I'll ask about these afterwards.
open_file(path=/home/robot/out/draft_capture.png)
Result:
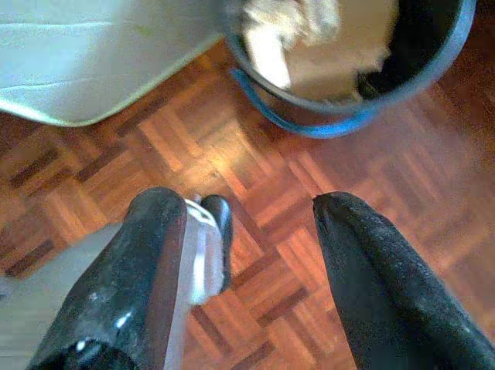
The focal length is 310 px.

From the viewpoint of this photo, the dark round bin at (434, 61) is 36.9 centimetres away.
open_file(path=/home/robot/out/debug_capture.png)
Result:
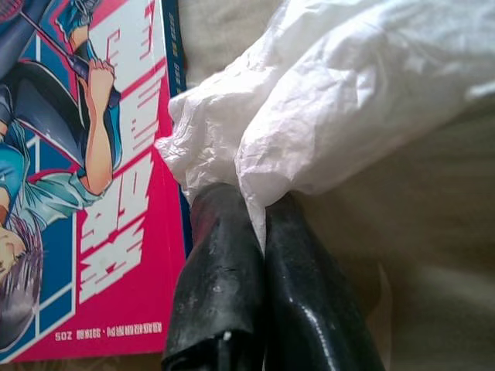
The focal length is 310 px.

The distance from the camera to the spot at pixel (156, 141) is 12.2 centimetres.
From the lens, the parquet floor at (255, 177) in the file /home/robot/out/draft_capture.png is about 66.5 centimetres away.
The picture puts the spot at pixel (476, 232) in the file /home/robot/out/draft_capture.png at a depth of 65.6 centimetres.
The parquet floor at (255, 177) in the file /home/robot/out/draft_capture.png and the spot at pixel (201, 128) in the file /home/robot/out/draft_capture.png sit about 15.7 centimetres from each other.
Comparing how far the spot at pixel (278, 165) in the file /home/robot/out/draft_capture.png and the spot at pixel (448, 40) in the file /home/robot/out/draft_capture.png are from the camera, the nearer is the spot at pixel (448, 40) in the file /home/robot/out/draft_capture.png.
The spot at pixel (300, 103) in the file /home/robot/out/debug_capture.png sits 7.4 centimetres from the camera.
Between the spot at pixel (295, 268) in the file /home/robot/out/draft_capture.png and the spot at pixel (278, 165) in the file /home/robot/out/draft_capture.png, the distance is 22.2 centimetres.
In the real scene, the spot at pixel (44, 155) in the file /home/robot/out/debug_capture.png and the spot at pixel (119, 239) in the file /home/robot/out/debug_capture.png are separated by 5.8 centimetres, point to point.
